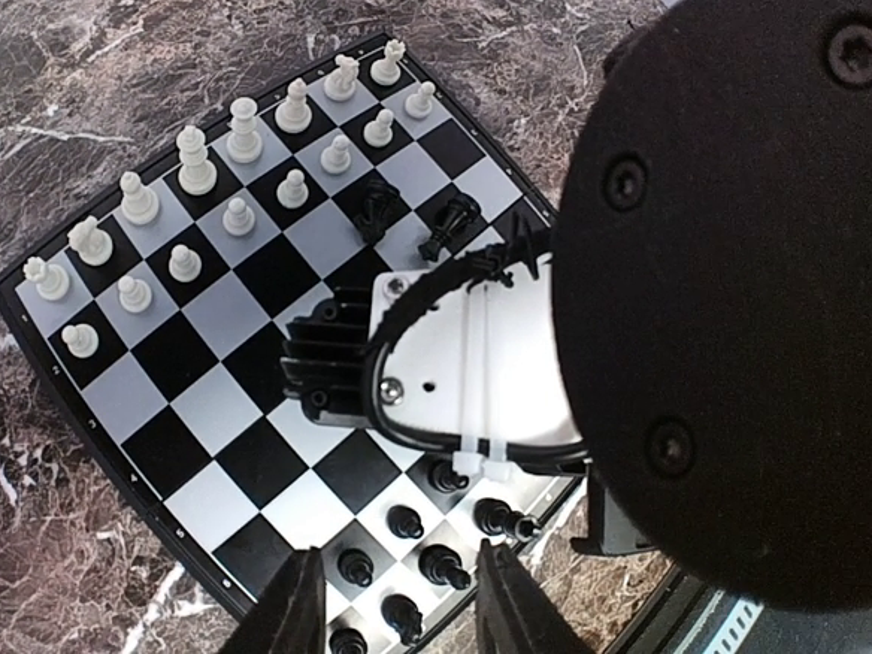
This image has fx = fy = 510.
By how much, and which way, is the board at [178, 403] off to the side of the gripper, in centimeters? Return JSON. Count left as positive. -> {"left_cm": 10.0}
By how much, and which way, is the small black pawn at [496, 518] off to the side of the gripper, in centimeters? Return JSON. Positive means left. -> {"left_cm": -4.9}
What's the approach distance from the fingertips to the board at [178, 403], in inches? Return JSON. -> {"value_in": 4.6}
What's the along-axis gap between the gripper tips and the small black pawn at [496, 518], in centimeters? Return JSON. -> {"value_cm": 10.5}
